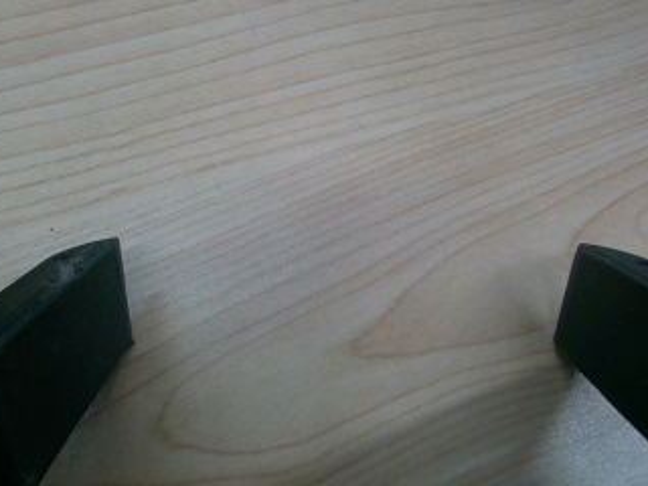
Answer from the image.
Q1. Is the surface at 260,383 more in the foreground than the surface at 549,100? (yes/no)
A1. yes

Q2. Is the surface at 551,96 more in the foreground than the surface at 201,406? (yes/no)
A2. no

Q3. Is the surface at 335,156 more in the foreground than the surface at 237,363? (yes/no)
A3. no

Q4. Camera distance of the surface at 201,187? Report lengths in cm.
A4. 10.9 centimetres

